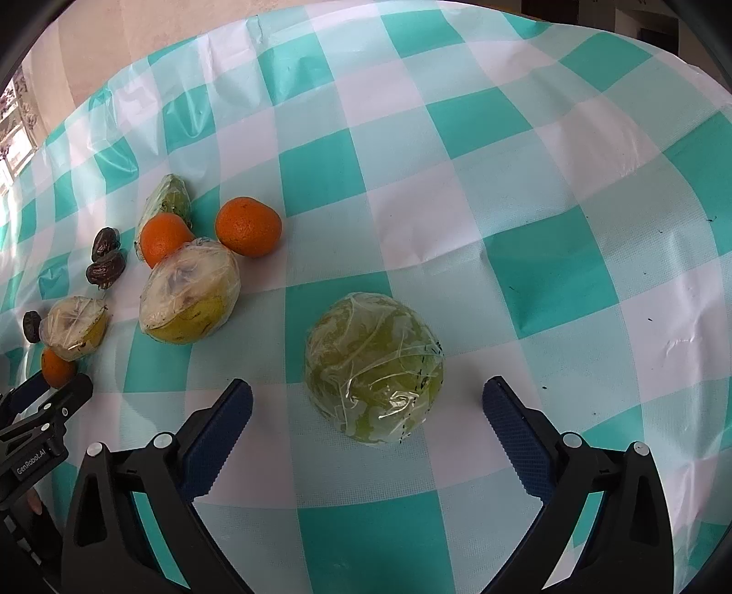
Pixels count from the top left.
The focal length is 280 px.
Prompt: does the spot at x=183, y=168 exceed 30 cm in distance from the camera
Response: No

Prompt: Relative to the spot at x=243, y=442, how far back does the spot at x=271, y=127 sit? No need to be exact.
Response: 8 cm

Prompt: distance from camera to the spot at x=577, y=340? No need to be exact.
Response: 10 cm

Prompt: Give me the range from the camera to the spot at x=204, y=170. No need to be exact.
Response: 19 cm

